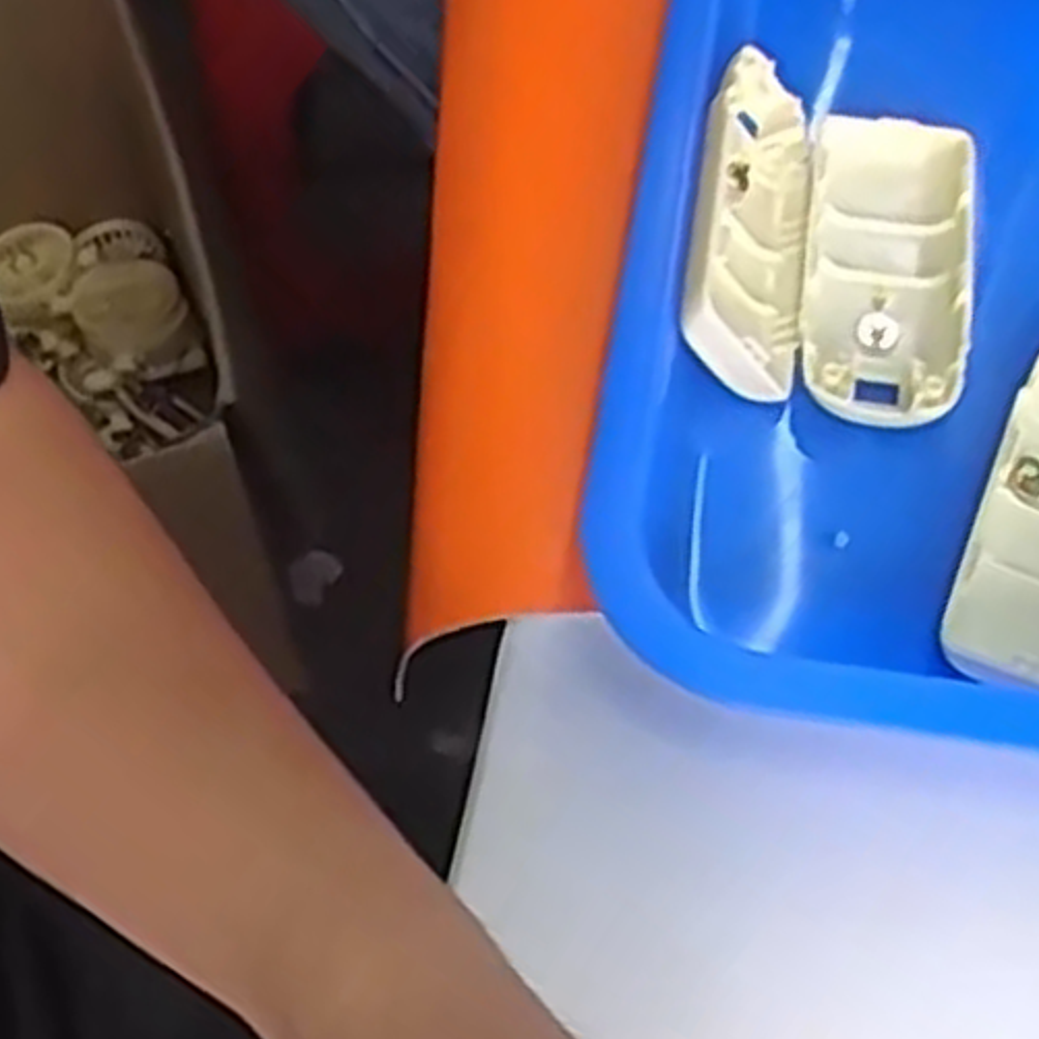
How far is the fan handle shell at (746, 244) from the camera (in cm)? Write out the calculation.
Edges: (760, 49), (737, 394)
Real size ≈ 9.7 cm
Apparent size = √((760 - 737)² + (394 - 49)²) = 346 px
Focal length ≈ 1450 px
Distance = focal length × real size / apparent size = 1450 × 9.7 / 346 = 40.7 cm
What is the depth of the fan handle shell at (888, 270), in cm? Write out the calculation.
Edges: (904, 119), (878, 428)
Real size ≈ 8.9 cm
Apparent size = √((904 - 878)² + (428 - 119)²) = 310 px
Distance = focal length × real size / apparent size = 1450 × 8.9 / 310 = 41.6 cm
